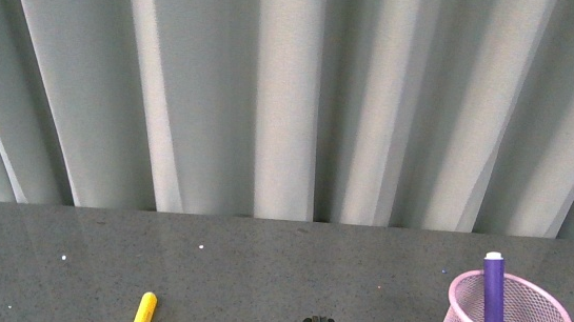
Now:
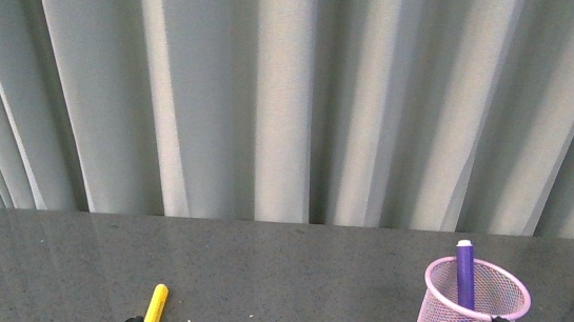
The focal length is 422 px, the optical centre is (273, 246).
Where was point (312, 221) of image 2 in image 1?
[316, 218]
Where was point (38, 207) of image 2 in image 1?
[18, 201]
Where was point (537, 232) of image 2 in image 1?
[561, 233]
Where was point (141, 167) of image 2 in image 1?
[131, 159]
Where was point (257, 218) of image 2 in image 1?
[257, 215]
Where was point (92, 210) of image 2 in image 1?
[77, 205]
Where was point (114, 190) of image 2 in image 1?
[101, 184]
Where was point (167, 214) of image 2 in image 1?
[159, 209]
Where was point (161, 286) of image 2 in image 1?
[149, 295]
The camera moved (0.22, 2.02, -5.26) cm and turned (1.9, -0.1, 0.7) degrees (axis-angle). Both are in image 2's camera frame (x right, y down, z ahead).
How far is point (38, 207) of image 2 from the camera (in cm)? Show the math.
Same point in image 1: (18, 201)
Lens distortion: small
With the camera's turn undone = (18, 201) rotated by (-1.9, 0.1, -0.7) degrees = (19, 218)
Parallax in x = 19 - 38 = -19 px
Pixels from centre = 19 - 273 = -254 px
Depth = (focal length * move right - pixels from centre * move ahead) / parallax = (422 * 0.22 - (-254) * (-5.26)) / (-19) = (92.84 - 1336.04) / (-19) = -1243.2 / (-19) = 65.4 cm
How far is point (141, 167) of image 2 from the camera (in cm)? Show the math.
Same point in image 1: (131, 159)
Lens distortion: small
With the camera's turn undone = (131, 159) rotated by (-1.9, 0.1, -0.7) degrees = (132, 175)
Parallax in x = 132 - 141 = -9 px, too small to triangulate
Depth ~ 66.5 cm
